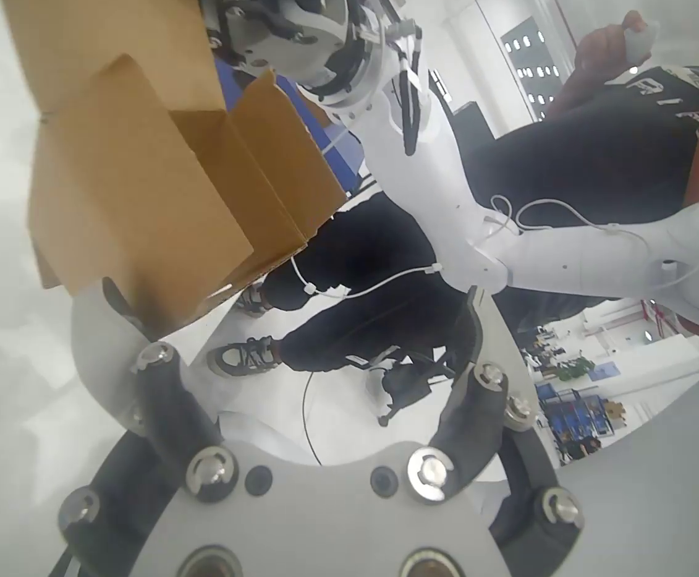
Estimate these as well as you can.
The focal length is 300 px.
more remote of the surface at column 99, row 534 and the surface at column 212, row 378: the surface at column 212, row 378
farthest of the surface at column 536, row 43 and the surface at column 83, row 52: the surface at column 536, row 43
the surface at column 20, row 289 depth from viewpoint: 200 mm
